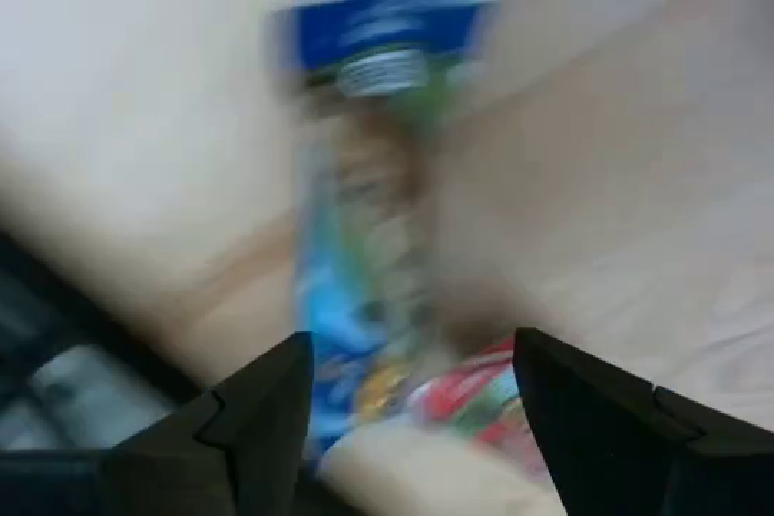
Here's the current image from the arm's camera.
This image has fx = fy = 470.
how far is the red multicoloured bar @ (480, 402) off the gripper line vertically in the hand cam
down by 2.8cm
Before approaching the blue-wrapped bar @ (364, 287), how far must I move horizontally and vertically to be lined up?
left by 1.1cm and up by 1.2cm
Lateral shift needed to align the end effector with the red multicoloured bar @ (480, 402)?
right by 2.2cm
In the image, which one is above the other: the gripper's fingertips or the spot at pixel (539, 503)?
the gripper's fingertips
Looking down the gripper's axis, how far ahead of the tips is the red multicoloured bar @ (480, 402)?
about 1.5cm
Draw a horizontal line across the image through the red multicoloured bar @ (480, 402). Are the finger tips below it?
no
